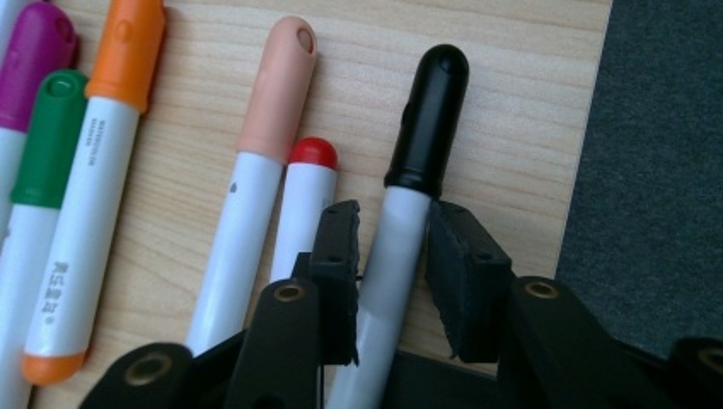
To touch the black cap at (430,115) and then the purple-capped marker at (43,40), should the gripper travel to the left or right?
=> left
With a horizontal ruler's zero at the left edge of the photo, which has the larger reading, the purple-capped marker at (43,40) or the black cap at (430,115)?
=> the black cap
